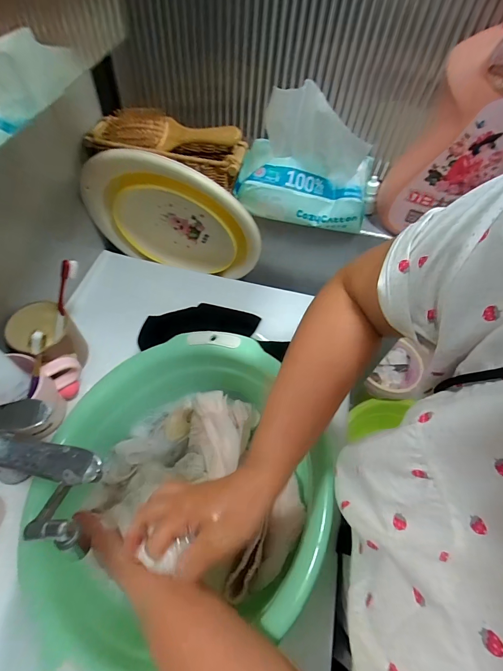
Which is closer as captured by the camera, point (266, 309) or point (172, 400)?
point (172, 400)

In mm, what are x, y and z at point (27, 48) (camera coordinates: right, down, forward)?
(-284, -363, 434)

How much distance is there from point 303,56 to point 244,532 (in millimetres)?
730

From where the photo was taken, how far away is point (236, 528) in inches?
10.19

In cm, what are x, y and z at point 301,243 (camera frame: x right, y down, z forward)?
(8.5, -15.6, 58.2)

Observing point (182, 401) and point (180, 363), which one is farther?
point (182, 401)

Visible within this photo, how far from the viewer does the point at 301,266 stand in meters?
0.62

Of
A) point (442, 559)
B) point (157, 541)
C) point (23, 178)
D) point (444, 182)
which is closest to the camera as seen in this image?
point (442, 559)

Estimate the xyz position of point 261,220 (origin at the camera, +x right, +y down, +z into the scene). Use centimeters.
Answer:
(1.6, -18.6, 55.4)

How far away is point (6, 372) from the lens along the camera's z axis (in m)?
0.41

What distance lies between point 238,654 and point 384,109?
2.095 feet

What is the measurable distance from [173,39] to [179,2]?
0.135ft

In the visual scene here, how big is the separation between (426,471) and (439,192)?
393mm

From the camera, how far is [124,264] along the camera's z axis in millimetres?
643

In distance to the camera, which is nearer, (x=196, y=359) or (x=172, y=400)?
(x=196, y=359)

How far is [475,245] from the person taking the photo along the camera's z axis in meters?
0.20

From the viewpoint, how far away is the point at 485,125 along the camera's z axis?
39.0cm

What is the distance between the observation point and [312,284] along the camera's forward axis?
644mm

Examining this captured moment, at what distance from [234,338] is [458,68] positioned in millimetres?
406

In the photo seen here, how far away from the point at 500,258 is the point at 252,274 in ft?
1.57

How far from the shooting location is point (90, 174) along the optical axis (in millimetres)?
500

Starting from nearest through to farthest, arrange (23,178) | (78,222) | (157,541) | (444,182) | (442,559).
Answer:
(442,559), (157,541), (444,182), (23,178), (78,222)

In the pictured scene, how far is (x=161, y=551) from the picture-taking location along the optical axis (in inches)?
10.47
